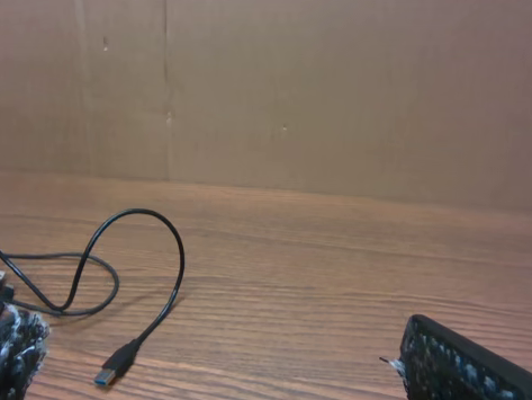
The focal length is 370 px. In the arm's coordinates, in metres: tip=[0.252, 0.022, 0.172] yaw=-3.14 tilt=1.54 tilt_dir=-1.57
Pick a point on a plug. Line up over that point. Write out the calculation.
Plug: at (118, 361)
Where the gripper would land: below the image
Gap right in the image ≈ -0.085 m
Gap up in the image ≈ 0.140 m
Image right, in the arm's axes = (cos(yaw), sin(yaw)) = (cos(-3.14), sin(-3.14)) = (-1.000, -0.002)
Image up, in the arm's axes = (-sin(yaw), cos(yaw)) = (0.002, -1.000)
Move = gap right * image right + gap up * image up = -0.085 * (-1.000, -0.002) + 0.140 * (0.002, -1.000) = (0.085, -0.140) m
Target = tip + move = (0.252, 0.022) + (0.085, -0.140) = (0.337, -0.118) m
Length of the move = sqrt(0.085^2 + (-0.140)^2) = 0.164 m
Lined up before moving (within 0.02 m)? 0.164 >= 0.02, so no
